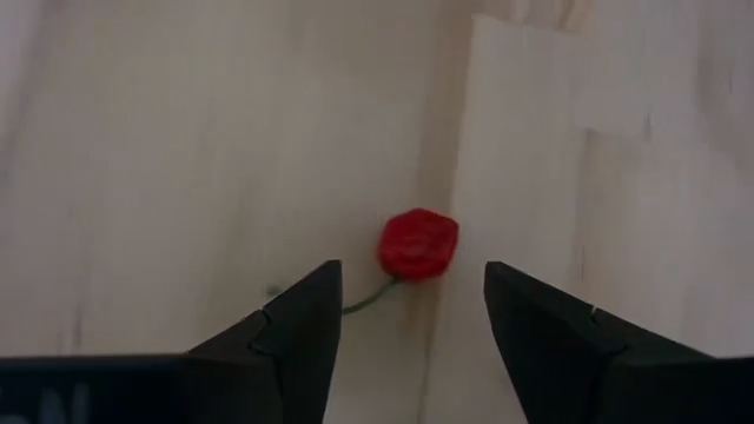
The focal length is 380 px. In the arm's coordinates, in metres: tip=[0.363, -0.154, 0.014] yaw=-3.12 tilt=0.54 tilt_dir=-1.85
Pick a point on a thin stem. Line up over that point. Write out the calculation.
Thin stem: at (371, 299)
Where the gripper would land: (406, 281)
Offset right in the picture ≈ -0.009 m
Offset up in the picture ≈ -0.006 m
Picture right, in the arm's axes = (cos(yaw), sin(yaw)) = (cos(-3.12), sin(-3.12)) = (-1.000, -0.022)
Picture up, in the arm's axes = (-sin(yaw), cos(yaw)) = (0.022, -1.000)
Move = offset right · picture right + offset up · picture up = -0.009 · (-1.000, -0.022) + (-0.006) · (0.022, -1.000) = (0.009, 0.006) m
New position = tip + move = (0.363, -0.154) + (0.009, 0.006) = (0.372, -0.148) m
Length of the move = √(0.009² + 0.006²) = 0.011 m
Lined up before the move (within 0.02 m)? 0.011 < 0.02, so yes
